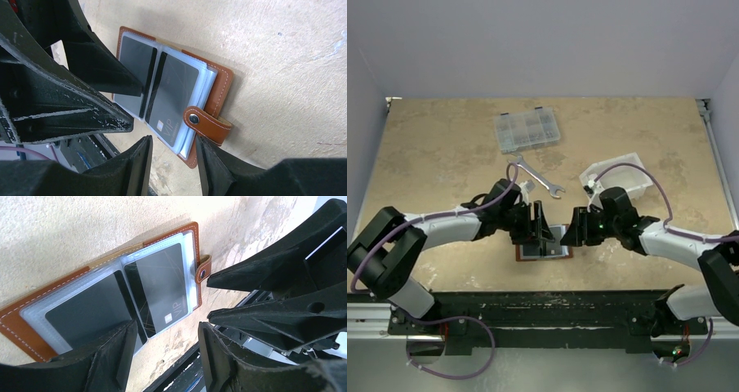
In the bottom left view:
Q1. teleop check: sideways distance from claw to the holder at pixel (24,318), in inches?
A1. 3.1 inches to the left

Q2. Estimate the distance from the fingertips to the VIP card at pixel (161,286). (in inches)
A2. approx. 1.4 inches

